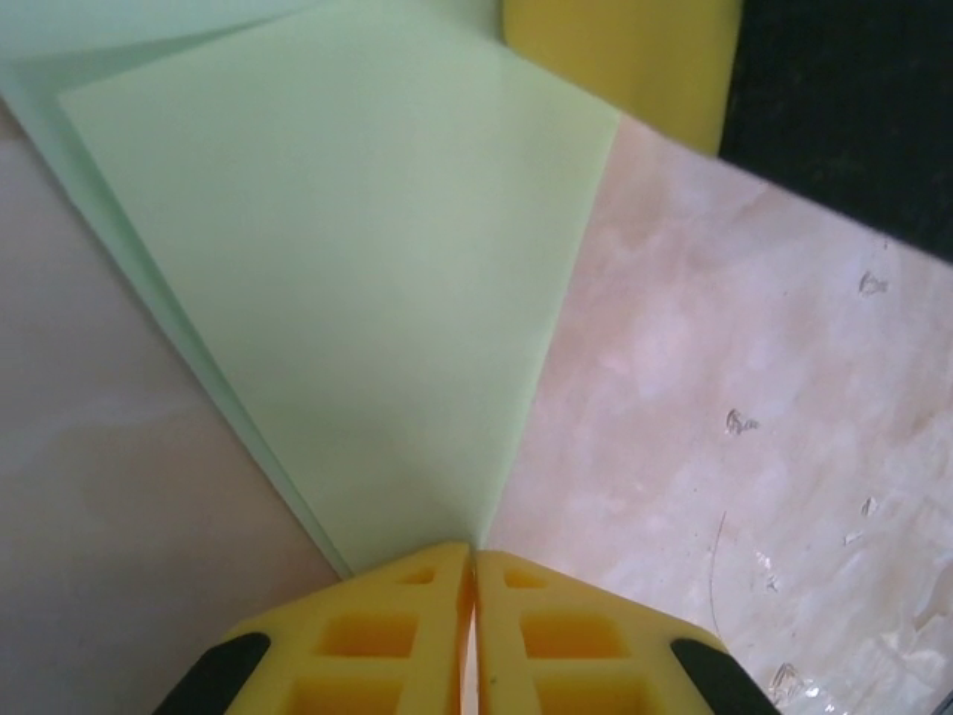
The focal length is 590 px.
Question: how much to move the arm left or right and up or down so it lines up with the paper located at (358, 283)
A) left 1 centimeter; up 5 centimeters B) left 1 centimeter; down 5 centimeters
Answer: A) left 1 centimeter; up 5 centimeters

